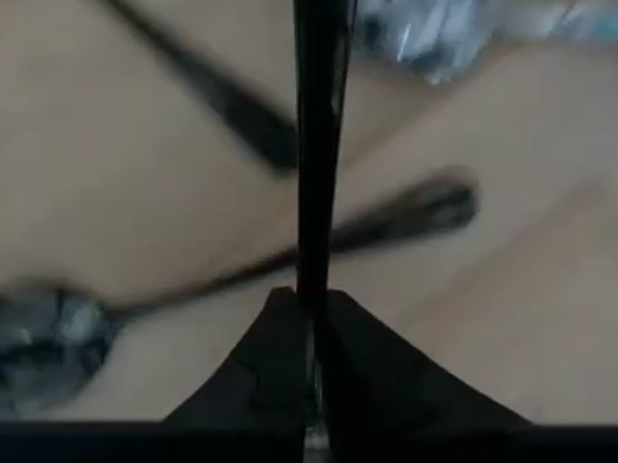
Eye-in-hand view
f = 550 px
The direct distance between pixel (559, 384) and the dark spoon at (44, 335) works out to 158 millimeters.
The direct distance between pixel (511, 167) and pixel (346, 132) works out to 51 millimeters.
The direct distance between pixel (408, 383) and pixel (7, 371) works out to 130 millimeters.
